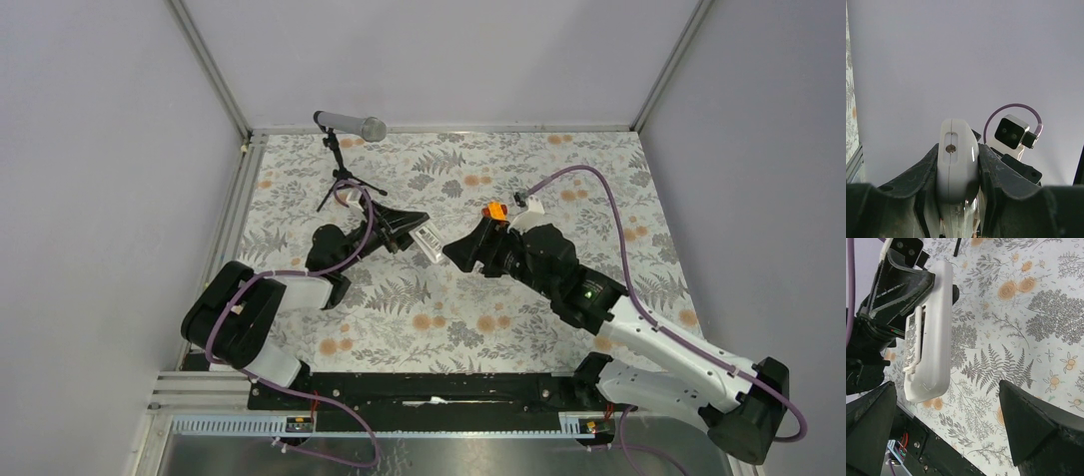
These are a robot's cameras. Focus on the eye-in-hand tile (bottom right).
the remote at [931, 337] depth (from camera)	6 in
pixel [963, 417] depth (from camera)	17 in
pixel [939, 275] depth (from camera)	8 in
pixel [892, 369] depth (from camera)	25 in
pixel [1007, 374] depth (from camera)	15 in
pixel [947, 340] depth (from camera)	7 in
